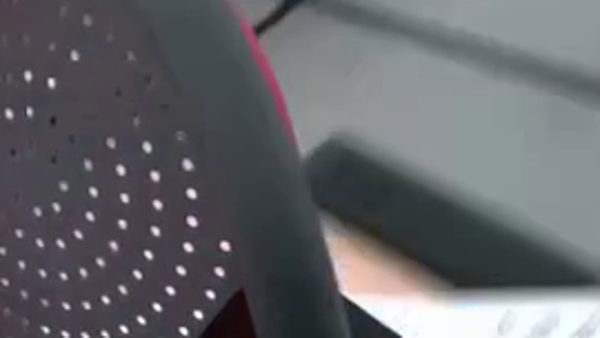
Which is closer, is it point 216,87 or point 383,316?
point 216,87

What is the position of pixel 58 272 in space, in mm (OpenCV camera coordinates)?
(-50, 22, 144)

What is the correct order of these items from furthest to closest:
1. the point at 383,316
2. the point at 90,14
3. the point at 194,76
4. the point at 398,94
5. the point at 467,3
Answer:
the point at 467,3 → the point at 398,94 → the point at 383,316 → the point at 90,14 → the point at 194,76

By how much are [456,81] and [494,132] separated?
0.24 metres

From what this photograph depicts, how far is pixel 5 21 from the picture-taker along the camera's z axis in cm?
13.3

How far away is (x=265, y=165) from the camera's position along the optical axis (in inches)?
2.60

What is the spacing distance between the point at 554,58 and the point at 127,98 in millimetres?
2000

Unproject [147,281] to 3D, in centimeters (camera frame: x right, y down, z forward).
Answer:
(-3.0, 2.2, 13.8)

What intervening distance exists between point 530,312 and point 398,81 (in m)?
1.80

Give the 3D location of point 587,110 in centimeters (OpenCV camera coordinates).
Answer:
(67.8, -14.0, 181.5)

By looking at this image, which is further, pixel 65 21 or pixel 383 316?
pixel 383 316

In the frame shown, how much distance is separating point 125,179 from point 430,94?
1905 mm

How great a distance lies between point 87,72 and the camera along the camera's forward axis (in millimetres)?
130

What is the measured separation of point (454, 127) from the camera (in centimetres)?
186.6

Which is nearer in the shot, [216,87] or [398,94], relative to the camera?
[216,87]

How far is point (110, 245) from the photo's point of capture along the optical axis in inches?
5.47

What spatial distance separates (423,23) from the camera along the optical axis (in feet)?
7.36

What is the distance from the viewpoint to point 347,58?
2.21 m

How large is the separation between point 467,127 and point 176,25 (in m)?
1.84

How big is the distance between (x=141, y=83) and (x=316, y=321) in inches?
2.88

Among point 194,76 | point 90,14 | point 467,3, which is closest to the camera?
point 194,76

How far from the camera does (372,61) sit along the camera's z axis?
2175 mm

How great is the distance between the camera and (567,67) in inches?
76.91
